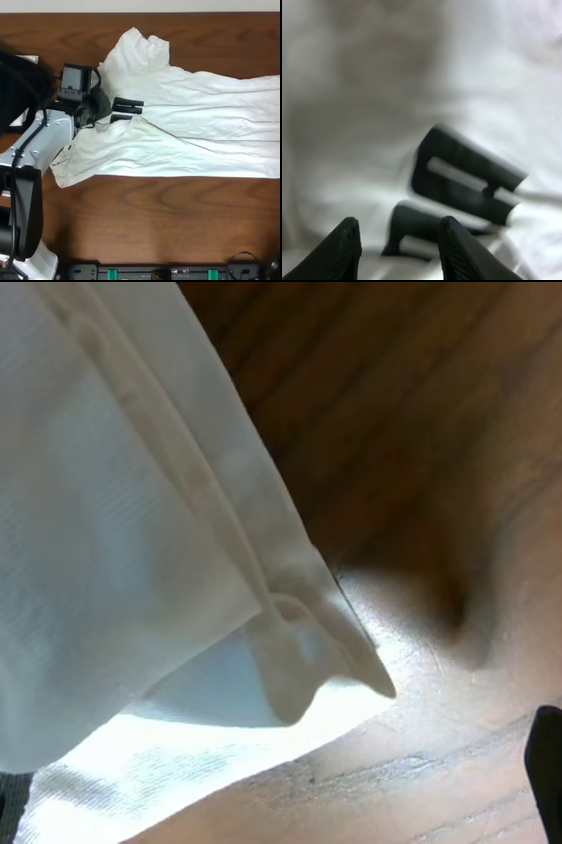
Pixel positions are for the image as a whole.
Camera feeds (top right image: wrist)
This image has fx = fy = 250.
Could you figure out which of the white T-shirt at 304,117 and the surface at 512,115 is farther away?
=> surface at 512,115
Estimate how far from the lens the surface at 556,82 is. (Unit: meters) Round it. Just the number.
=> 0.21
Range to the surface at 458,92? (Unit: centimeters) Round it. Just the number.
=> 17
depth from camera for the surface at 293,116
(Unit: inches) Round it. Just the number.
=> 5
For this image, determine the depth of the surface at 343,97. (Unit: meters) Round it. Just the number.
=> 0.14
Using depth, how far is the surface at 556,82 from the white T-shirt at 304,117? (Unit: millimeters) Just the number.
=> 187
